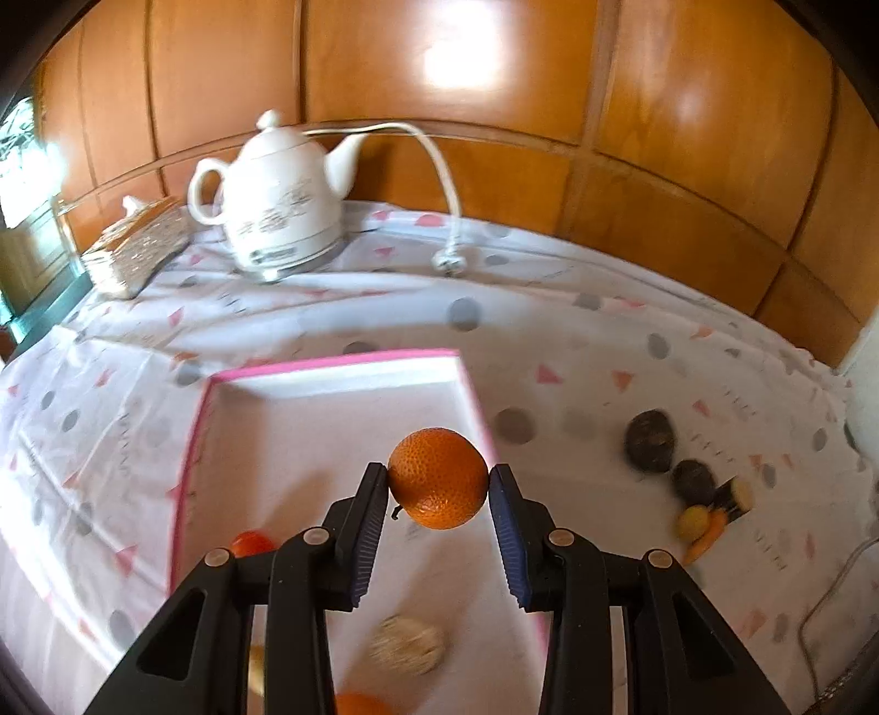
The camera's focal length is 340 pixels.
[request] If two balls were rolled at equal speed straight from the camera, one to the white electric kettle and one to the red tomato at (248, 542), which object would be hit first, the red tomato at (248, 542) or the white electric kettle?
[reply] The red tomato.
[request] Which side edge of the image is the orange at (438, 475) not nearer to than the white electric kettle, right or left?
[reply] Left.
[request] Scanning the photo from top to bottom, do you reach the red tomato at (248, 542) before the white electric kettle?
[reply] No.
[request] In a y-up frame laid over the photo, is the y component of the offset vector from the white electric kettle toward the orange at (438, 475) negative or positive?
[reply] Negative.
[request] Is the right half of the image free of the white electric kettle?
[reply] Yes.
